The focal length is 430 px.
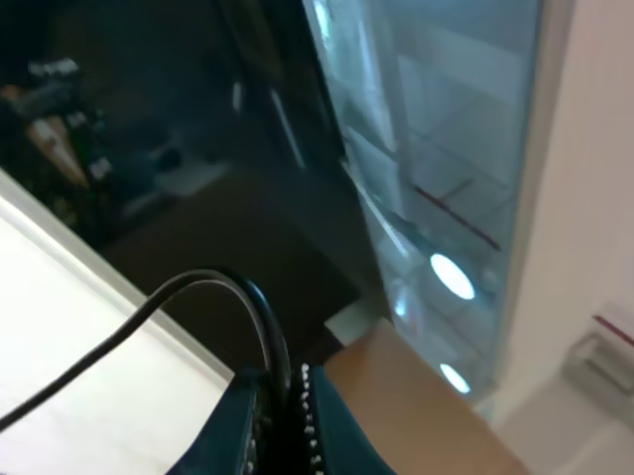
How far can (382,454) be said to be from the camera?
0.944m

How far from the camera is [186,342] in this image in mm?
801

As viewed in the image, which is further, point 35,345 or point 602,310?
point 602,310

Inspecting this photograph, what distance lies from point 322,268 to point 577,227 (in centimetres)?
98.9

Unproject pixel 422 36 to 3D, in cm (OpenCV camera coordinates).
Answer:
(24.8, -48.0, 103.9)

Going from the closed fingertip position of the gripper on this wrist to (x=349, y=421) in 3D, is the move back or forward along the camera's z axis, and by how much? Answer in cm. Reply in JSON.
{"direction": "back", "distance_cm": 2.6}

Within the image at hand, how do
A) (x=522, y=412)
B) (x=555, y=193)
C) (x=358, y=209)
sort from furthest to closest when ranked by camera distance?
(x=522, y=412) > (x=555, y=193) > (x=358, y=209)

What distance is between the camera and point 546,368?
9.526ft

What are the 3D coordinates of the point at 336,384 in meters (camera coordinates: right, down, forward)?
(0.045, 0.362, 1.061)

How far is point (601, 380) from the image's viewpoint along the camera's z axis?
3197mm

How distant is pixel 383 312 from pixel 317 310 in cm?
21.1

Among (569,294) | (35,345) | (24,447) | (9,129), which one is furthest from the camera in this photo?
(569,294)

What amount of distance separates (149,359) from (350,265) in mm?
538

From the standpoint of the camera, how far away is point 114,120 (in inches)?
23.14

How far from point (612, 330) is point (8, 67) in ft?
10.834

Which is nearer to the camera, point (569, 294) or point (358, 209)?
point (358, 209)

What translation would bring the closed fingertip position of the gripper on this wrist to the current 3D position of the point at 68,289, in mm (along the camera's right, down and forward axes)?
(-334, 38, 469)

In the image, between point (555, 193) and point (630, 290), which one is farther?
point (630, 290)

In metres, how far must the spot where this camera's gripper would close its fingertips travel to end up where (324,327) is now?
1.112

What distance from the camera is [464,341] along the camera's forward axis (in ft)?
7.213

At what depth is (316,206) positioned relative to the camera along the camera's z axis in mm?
903

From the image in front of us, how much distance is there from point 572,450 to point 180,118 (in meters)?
3.503

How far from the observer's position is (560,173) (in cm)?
118.4

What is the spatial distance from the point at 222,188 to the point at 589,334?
9.533 feet

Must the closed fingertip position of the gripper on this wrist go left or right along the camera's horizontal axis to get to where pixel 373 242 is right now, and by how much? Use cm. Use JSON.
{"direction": "right", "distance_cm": 14.5}

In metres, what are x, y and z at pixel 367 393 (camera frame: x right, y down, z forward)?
(0.118, 0.370, 1.025)

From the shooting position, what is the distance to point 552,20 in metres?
0.854
